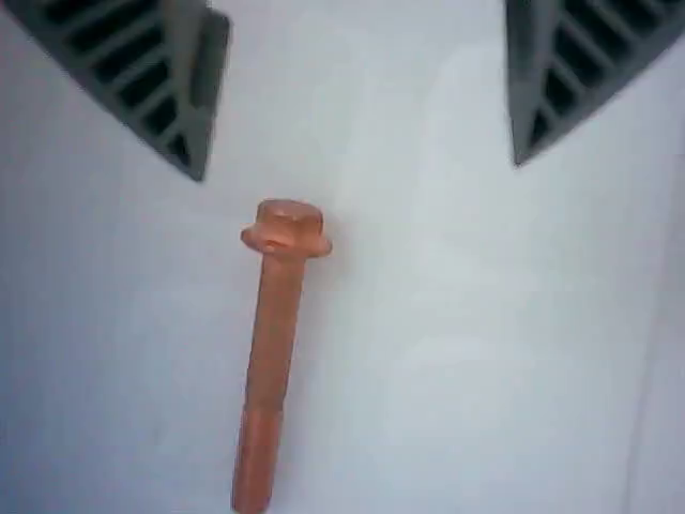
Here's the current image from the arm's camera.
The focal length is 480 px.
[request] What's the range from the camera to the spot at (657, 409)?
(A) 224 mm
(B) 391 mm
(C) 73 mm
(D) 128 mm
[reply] (A)
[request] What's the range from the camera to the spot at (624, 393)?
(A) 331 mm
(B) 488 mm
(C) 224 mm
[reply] (C)
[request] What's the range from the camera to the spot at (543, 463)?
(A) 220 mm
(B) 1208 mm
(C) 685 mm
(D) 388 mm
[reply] (A)
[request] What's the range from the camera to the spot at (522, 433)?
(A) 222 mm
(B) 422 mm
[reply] (A)
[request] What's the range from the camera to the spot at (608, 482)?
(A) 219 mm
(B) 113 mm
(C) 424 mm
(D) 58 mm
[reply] (A)
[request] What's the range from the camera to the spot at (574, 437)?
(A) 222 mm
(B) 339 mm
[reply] (A)
